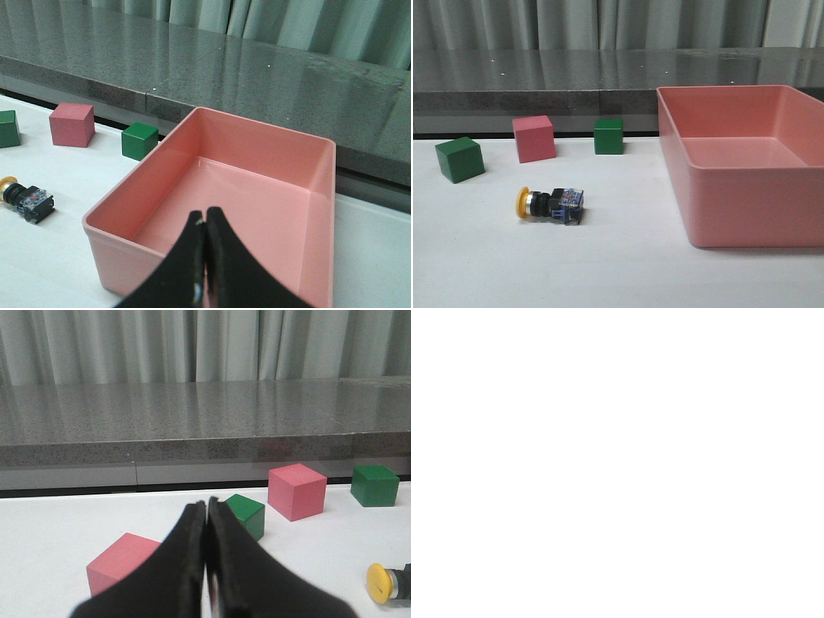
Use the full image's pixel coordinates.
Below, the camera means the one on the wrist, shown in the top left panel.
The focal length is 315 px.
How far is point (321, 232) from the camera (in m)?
0.375
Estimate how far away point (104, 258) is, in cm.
32.0
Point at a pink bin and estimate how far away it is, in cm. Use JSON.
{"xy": [324, 192], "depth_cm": 43.4}
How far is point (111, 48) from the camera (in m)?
0.815
